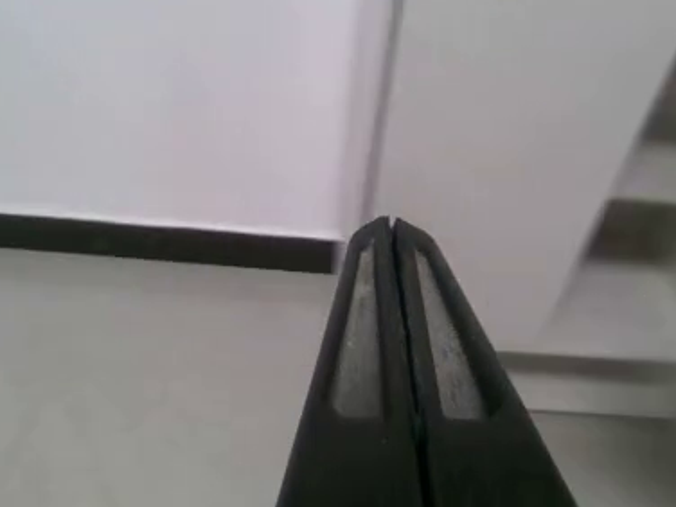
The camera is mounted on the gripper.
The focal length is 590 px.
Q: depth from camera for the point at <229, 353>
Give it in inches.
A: around 31.1 inches
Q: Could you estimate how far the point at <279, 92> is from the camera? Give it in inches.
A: around 28.7 inches
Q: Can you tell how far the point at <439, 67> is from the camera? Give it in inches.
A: around 17.7 inches
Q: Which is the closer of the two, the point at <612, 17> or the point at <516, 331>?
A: the point at <612, 17>
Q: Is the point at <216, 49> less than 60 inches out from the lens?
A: yes
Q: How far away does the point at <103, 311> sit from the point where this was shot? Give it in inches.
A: around 32.1 inches
